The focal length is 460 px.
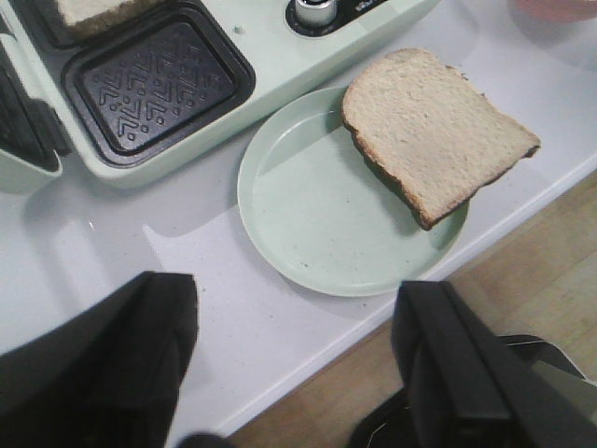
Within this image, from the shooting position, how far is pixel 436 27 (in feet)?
1.453

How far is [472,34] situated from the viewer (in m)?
0.437

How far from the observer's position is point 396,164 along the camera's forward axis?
1.159 ft

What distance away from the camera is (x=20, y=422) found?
62 millimetres

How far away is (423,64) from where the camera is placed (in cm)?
37.9

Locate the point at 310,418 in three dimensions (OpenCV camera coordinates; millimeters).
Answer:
(24, 476, 1018)

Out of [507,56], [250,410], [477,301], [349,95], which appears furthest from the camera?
[477,301]

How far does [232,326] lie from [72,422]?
287 millimetres

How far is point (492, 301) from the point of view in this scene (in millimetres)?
1096

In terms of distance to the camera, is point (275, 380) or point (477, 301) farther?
point (477, 301)

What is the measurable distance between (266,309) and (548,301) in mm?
971

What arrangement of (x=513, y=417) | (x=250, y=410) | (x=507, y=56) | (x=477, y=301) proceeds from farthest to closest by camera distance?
(x=477, y=301)
(x=507, y=56)
(x=250, y=410)
(x=513, y=417)

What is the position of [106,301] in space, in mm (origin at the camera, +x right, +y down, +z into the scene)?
(-39, 20, 93)

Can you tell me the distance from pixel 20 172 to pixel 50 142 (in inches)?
2.18

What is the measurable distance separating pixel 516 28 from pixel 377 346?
80.4 centimetres

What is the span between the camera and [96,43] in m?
0.386

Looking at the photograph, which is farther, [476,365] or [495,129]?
[495,129]

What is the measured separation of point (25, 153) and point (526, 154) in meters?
0.345

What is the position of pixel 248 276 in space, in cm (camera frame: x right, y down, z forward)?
(-4.1, 5.9, 36.6)

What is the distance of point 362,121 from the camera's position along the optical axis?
368 mm

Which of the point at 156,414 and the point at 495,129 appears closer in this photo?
the point at 156,414

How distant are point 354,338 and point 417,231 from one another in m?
0.097

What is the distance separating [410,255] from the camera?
35.8 cm
